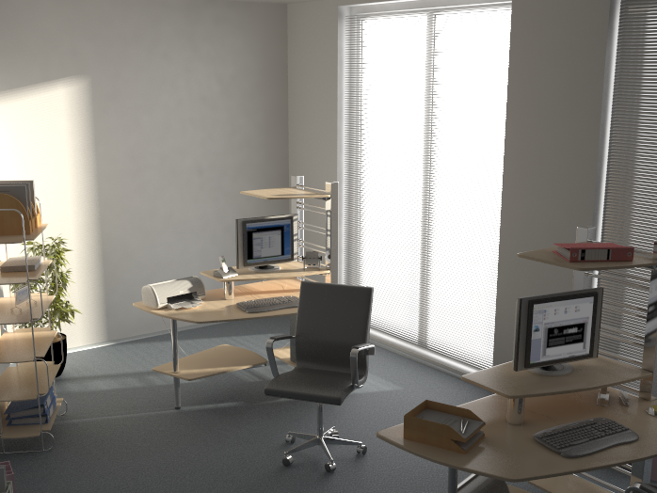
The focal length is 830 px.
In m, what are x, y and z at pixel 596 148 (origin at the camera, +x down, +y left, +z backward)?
(-0.63, -1.72, -5.36)

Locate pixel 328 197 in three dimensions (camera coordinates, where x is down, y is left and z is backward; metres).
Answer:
(-0.37, 0.00, -6.34)

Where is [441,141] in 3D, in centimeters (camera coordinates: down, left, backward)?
(-82, -89, -659)

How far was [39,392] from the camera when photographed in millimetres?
5294

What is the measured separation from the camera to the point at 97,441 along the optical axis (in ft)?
17.9

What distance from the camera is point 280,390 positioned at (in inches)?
194

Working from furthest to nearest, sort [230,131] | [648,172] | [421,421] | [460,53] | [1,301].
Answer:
[230,131], [460,53], [1,301], [648,172], [421,421]

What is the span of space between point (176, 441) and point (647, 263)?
10.4 feet

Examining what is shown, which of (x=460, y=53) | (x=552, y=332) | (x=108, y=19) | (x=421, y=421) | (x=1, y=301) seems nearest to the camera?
(x=421, y=421)

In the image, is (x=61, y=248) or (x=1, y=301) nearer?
(x=1, y=301)

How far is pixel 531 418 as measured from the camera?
4.03m

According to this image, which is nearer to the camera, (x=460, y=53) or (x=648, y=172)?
(x=648, y=172)

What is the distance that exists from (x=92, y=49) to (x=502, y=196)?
3551mm

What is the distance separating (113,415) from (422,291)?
2689mm

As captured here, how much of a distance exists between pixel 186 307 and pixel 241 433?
3.22ft

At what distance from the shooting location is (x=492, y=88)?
6.27 m

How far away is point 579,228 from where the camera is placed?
4.49 m

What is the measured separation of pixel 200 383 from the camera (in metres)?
6.51

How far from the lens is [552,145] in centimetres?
564

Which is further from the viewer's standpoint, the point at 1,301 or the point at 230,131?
the point at 230,131

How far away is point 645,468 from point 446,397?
2048 mm

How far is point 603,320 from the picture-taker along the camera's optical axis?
5536 mm

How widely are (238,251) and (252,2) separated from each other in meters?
2.73
